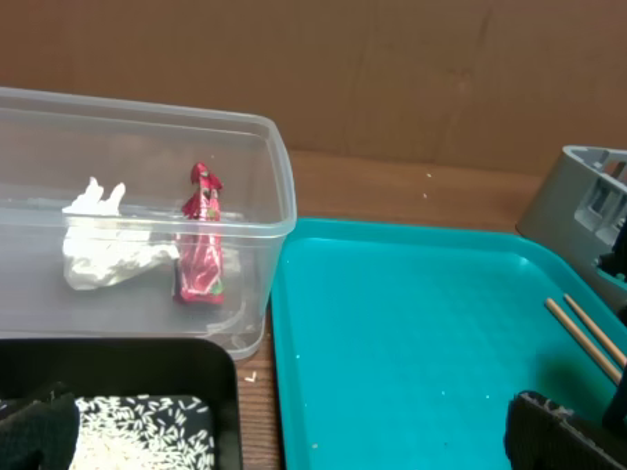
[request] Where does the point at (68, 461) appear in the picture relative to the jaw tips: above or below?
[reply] In the picture, the point at (68, 461) is below the jaw tips.
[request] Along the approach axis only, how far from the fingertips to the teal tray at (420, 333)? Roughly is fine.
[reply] That'd be 22 cm.
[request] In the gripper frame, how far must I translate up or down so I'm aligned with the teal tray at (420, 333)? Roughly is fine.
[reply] Go 14 cm down.
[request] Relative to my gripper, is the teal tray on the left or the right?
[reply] Going by the photo, right.
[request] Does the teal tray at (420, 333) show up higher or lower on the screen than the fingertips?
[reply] In the photo, the teal tray at (420, 333) appears higher than the fingertips.
